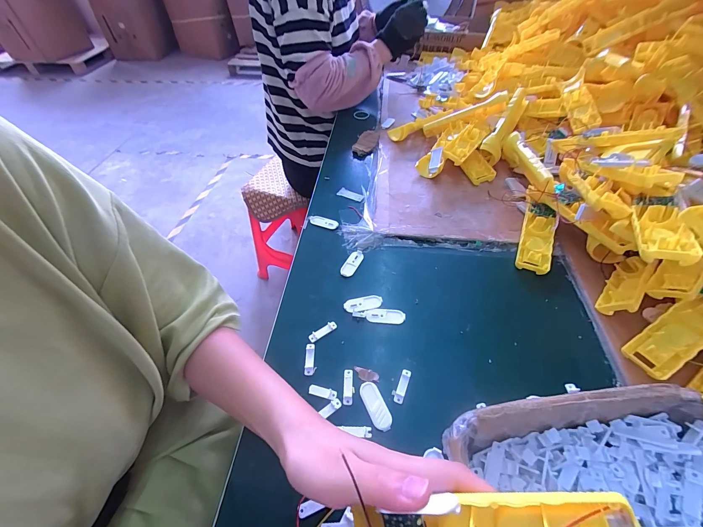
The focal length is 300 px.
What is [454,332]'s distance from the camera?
376 mm

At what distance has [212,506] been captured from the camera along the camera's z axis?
32.8cm

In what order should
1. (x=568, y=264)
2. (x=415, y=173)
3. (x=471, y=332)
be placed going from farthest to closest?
(x=415, y=173), (x=568, y=264), (x=471, y=332)

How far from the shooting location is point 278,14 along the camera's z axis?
0.601 metres

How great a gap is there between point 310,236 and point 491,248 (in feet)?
0.923

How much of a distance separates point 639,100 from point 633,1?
1.047 ft

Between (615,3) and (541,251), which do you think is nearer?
(541,251)

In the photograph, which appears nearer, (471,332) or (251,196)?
(471,332)

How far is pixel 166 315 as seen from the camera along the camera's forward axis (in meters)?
0.297

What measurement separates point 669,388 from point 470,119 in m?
0.545

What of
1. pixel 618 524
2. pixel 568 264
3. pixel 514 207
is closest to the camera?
pixel 618 524

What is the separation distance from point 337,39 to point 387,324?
689mm

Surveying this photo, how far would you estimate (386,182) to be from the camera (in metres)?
0.572

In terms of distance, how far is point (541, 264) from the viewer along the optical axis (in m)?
0.425

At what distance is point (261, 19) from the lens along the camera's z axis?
65.7 centimetres

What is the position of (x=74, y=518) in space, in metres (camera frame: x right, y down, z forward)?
(-0.197, 0.182, 0.214)

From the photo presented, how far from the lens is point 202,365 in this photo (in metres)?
0.293

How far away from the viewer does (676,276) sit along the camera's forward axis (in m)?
0.336

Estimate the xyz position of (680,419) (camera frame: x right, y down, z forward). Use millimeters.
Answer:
(271, 128, 248)

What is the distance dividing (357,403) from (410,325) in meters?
0.117

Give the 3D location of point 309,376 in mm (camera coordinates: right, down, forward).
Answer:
(-47, 128, 341)

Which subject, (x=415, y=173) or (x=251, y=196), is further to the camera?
(x=251, y=196)

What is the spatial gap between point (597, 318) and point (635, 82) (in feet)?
1.570
